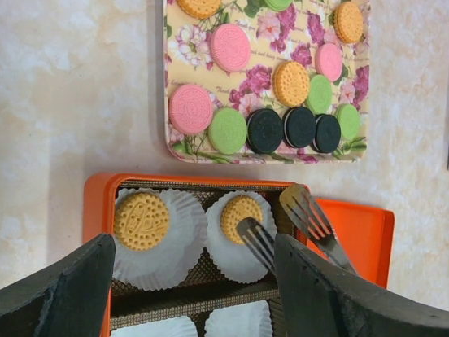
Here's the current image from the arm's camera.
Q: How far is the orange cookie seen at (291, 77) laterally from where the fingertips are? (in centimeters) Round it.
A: Right 10 cm
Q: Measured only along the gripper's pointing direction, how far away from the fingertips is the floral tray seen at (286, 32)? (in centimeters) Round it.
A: About 30 cm
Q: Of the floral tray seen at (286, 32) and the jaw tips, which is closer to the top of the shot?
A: The floral tray seen at (286, 32)
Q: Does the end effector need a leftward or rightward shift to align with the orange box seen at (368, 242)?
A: Right
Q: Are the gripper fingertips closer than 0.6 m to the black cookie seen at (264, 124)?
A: Yep
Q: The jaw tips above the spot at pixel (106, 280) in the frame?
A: Yep
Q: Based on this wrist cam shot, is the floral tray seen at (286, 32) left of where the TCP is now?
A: Nope
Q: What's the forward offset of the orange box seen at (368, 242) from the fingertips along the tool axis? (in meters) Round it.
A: About 0.19 m
